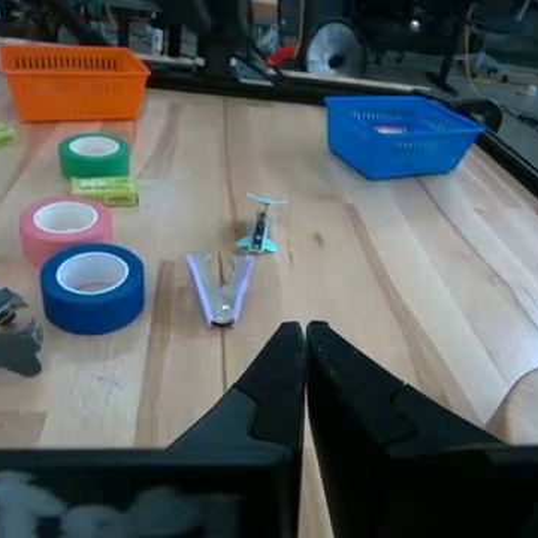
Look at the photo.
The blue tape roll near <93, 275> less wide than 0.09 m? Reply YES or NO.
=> YES.
